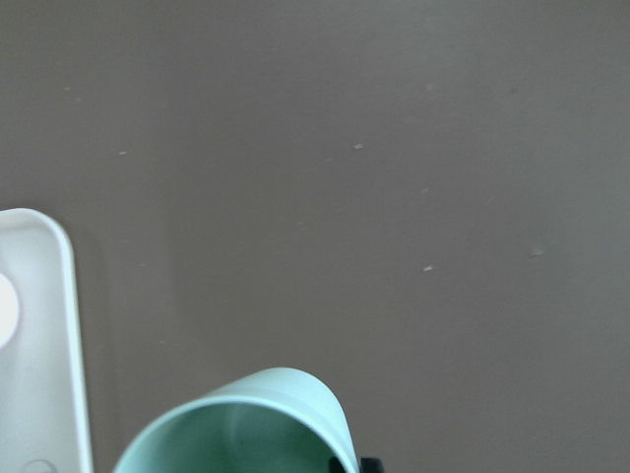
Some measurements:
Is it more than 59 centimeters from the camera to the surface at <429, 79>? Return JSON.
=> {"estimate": false}
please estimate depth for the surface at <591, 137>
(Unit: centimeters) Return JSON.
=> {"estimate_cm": 24.9}
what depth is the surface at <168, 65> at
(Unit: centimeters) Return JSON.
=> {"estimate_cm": 29.5}
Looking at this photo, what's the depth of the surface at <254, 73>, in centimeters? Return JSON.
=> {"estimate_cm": 28.5}
